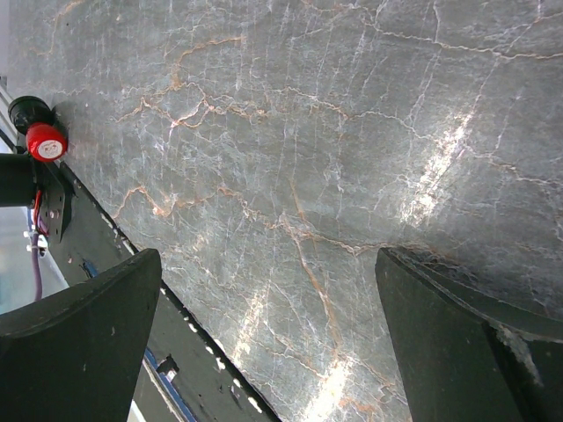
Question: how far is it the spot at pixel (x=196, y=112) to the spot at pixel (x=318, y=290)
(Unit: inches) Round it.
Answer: About 5 inches, straight-line.

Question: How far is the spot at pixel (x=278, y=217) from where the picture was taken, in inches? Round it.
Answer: The spot at pixel (x=278, y=217) sits about 8 inches away.

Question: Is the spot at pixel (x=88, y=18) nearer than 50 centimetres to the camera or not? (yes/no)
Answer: yes

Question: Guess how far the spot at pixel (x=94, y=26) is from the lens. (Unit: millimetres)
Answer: About 335 millimetres from the camera.

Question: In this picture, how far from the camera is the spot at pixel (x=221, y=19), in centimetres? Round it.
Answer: 22 centimetres.

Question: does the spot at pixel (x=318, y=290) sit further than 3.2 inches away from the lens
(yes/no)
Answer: yes

